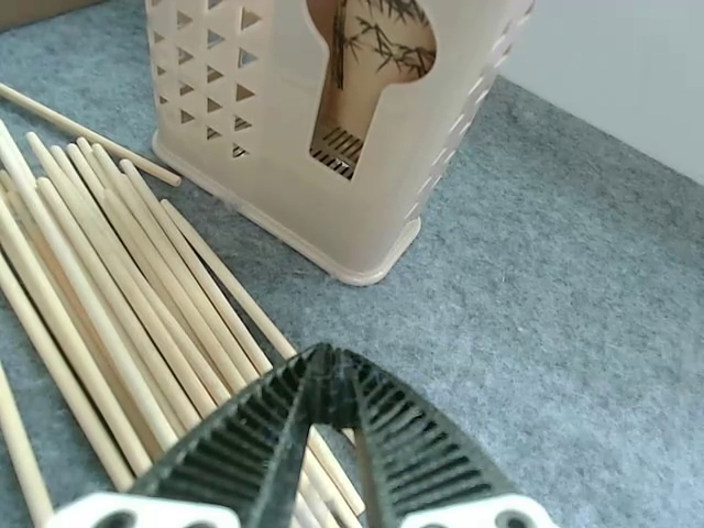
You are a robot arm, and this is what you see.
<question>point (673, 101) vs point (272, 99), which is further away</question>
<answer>point (673, 101)</answer>
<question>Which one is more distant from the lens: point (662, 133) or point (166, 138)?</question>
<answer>point (662, 133)</answer>
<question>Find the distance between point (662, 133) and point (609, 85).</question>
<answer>5.8 centimetres</answer>
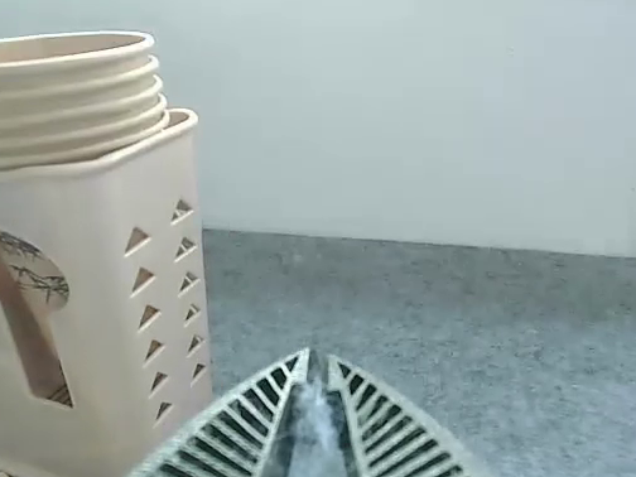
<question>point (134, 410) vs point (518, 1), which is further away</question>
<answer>point (518, 1)</answer>
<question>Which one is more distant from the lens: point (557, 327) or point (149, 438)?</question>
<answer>point (557, 327)</answer>
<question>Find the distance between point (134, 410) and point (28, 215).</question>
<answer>8.7 centimetres</answer>
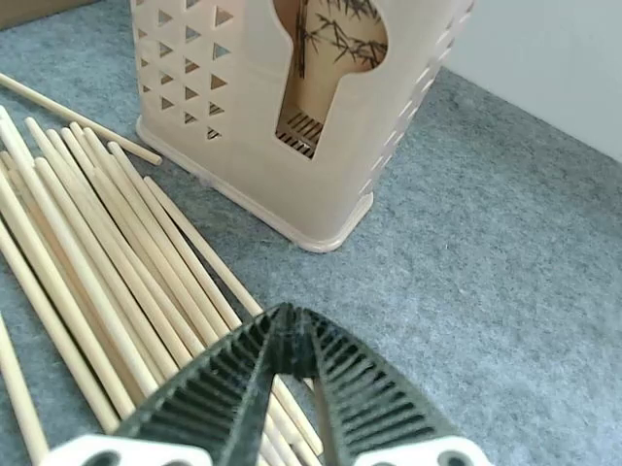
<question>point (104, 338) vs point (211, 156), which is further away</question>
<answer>point (211, 156)</answer>
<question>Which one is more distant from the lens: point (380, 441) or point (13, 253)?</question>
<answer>point (13, 253)</answer>
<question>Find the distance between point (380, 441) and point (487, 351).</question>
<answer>17.5 centimetres</answer>
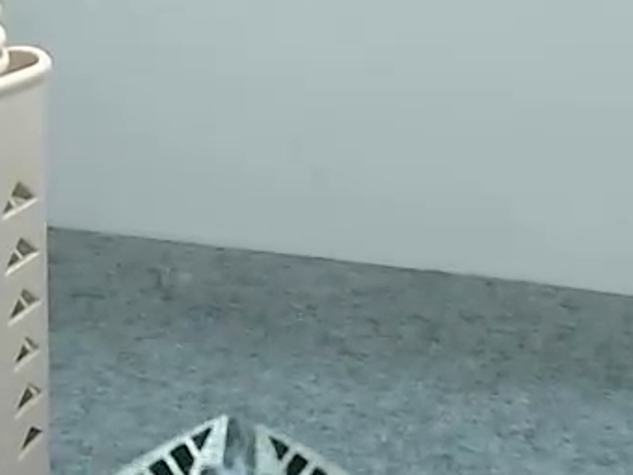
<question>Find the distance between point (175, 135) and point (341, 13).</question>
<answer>11.0 centimetres</answer>
